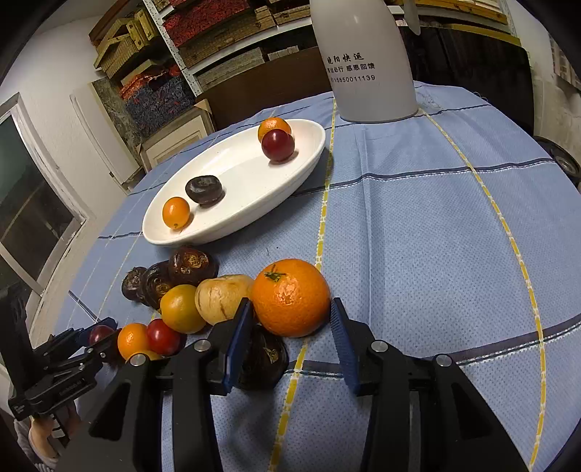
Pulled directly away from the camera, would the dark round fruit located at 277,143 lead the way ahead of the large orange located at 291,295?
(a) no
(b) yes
b
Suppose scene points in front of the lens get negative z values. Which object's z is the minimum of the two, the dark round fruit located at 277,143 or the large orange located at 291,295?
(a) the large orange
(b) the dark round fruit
b
